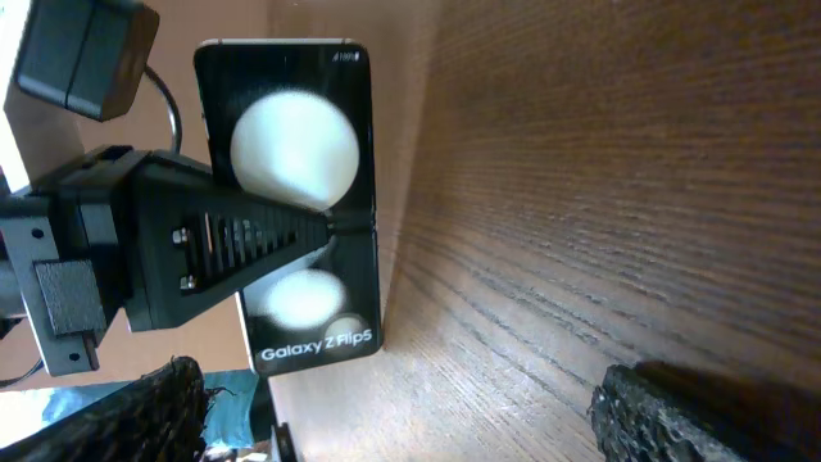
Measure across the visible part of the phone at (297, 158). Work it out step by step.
Actual size ≈ 14.6 cm
Edge pixels: (277, 40), (333, 361)
Apparent size = √((333 − 277)² + (361 − 40)²) = 326 px
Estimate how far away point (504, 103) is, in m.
0.14
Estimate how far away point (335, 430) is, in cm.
34.8
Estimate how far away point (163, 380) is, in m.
0.08
